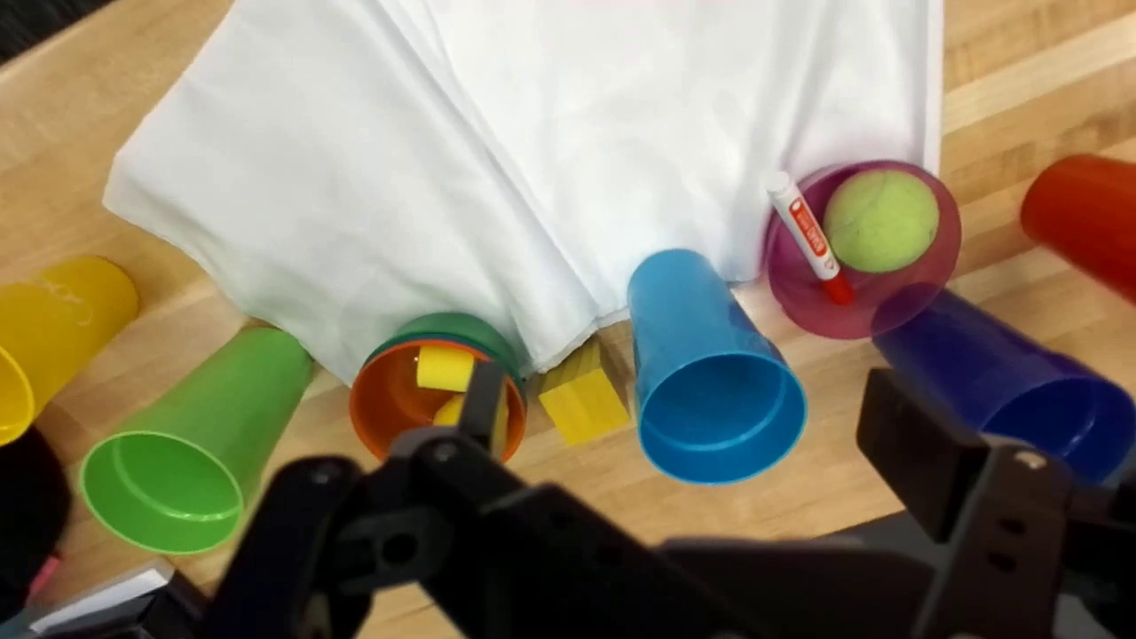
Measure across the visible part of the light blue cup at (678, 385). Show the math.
Physical size ≈ 8.4 cm
Edges: (636, 418), (754, 327)
Size in pixels = √((754 − 636)² + (418 − 327)²) = 149 px
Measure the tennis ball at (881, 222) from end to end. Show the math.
Physical size ≈ 6.2 cm
Edges: (881, 169), (881, 272)
Size in pixels = 272 − 169 = 103 px
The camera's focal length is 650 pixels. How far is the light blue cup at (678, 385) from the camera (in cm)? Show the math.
Depth = focal length × physical size ÷ size in pixels = 650 × 8.4 ÷ 149 = 36.6 cm
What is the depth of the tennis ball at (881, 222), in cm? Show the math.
Depth = focal length × physical size ÷ size in pixels = 650 × 6.2 ÷ 103 = 39.1 cm
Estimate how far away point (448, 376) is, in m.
0.447
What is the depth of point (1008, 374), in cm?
34.9
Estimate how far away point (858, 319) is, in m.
0.443
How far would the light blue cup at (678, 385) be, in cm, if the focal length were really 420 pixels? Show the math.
Depth = focal length × physical size ÷ size in pixels = 420 × 8.4 ÷ 149 = 23.7 cm
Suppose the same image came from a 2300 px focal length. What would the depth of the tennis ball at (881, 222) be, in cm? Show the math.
Depth = focal length × physical size ÷ size in pixels = 2300 × 6.2 ÷ 103 = 138.4 cm
